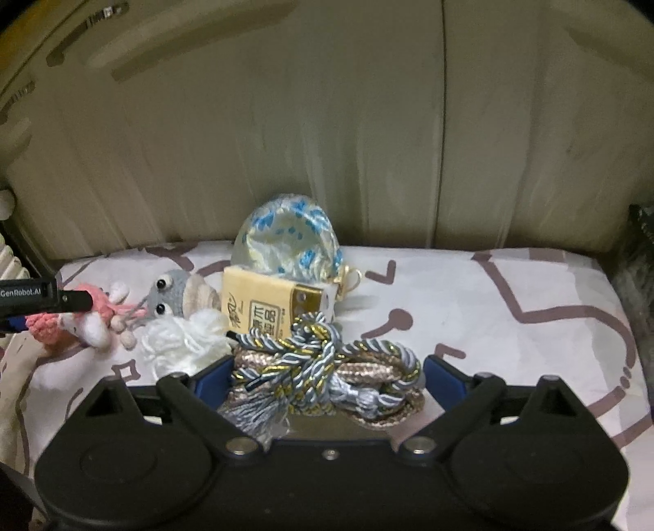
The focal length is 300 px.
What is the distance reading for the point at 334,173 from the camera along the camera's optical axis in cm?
22.1

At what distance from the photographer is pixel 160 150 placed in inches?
8.46

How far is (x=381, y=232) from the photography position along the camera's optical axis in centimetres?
25.6

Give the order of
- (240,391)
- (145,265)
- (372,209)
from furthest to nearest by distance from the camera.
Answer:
1. (145,265)
2. (372,209)
3. (240,391)

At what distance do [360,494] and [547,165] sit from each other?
0.806 ft

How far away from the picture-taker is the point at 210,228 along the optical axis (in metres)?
0.276

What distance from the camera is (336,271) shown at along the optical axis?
21.0 centimetres

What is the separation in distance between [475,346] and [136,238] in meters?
0.356

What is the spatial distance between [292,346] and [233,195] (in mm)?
173

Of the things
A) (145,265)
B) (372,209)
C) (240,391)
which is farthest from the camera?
(145,265)

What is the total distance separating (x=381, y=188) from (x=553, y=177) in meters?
0.143

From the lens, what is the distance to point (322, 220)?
0.694 feet

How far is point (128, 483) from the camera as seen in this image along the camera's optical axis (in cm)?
3.7

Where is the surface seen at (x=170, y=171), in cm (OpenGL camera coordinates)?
(-14.5, 10.0, -23.1)

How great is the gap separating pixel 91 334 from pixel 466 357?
0.287m

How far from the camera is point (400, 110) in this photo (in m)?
0.176

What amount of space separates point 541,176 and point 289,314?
21.5cm

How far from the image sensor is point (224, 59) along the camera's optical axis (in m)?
0.157

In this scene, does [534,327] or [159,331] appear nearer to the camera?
[159,331]

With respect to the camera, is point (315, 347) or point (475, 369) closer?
point (315, 347)

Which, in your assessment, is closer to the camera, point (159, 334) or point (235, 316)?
point (159, 334)

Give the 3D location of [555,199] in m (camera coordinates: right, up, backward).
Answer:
(0.185, 0.070, -0.199)

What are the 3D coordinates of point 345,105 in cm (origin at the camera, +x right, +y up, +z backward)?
(0.8, 11.9, -18.0)
